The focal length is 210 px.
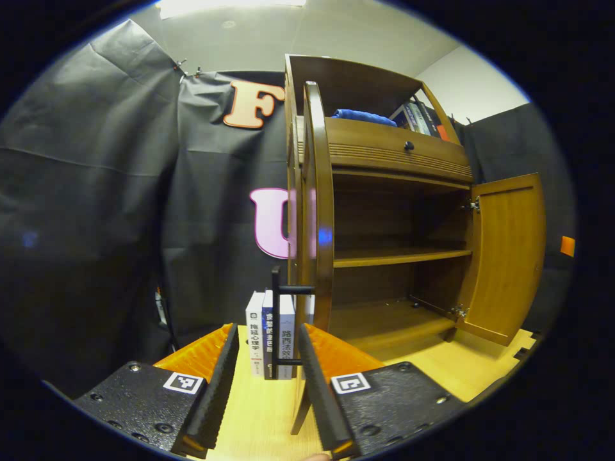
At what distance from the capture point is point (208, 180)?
34.2 cm

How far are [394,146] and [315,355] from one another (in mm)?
252

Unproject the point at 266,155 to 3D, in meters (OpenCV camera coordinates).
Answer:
(-0.078, -0.175, 0.390)

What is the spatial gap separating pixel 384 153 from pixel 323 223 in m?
0.15

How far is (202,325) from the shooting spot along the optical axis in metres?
0.32

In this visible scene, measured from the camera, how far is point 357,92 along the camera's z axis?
1.100ft

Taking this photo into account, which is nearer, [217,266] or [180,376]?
[180,376]

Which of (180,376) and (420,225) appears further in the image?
(420,225)

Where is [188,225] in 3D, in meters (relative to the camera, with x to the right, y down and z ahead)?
(-0.210, -0.012, 0.321)

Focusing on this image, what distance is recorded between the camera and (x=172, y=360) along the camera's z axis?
0.07 meters

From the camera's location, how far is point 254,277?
37.4 cm

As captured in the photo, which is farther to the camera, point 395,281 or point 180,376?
point 395,281

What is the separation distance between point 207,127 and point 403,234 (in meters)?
0.51

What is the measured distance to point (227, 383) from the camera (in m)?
0.07

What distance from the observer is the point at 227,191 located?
36.0 centimetres

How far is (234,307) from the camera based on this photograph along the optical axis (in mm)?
355

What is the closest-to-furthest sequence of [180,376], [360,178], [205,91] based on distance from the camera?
[180,376] < [360,178] < [205,91]

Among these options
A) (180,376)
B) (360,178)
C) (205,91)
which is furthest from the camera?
(205,91)

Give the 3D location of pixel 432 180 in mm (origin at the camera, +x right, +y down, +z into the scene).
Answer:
(169, -74, 229)

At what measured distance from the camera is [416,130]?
306 millimetres

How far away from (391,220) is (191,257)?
1.369 feet

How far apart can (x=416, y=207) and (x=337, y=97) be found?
33.2cm

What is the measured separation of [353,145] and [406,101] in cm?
28.5
